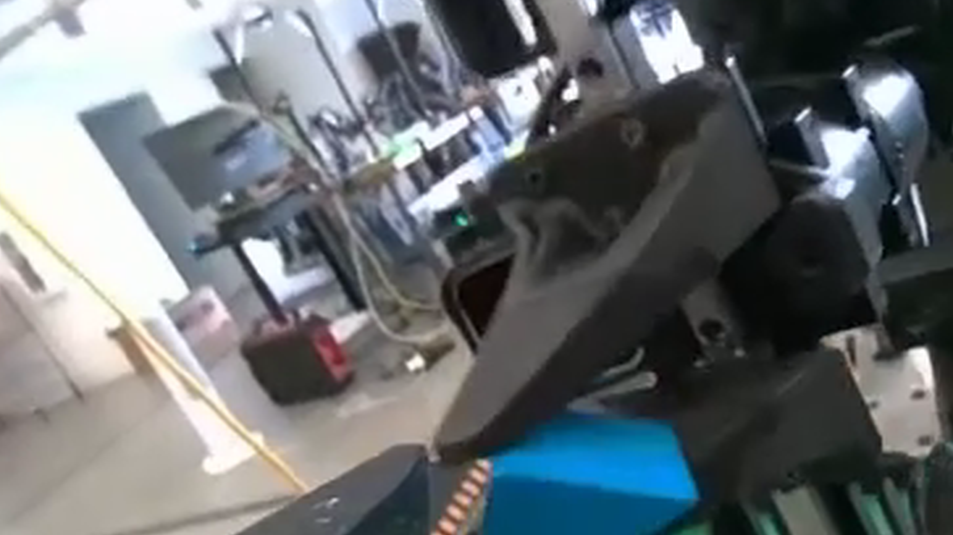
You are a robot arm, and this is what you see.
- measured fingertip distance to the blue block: 1.5 cm
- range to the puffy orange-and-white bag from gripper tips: Not in the image
